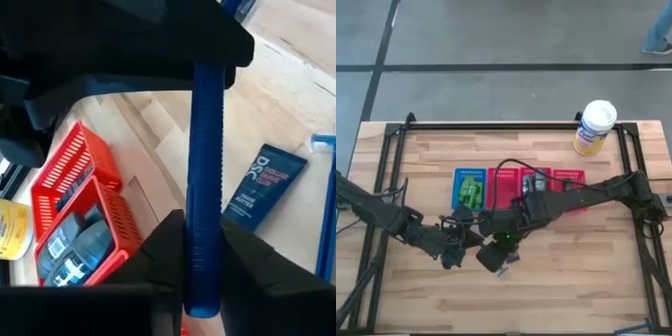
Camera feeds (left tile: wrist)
What is the real-world size of the slim blue razor near 205,168 at its longest? -> At full length, the slim blue razor near 205,168 measures close to 7.7 cm.
Jaw opening for the slim blue razor near 205,168? -> The span of the slim blue razor near 205,168 from edge to edge is 1.0 cm.
Next, the distance between the slim blue razor near 205,168 and the dark tube near 264,187. -> The slim blue razor near 205,168 and the dark tube near 264,187 are 17.5 cm apart.
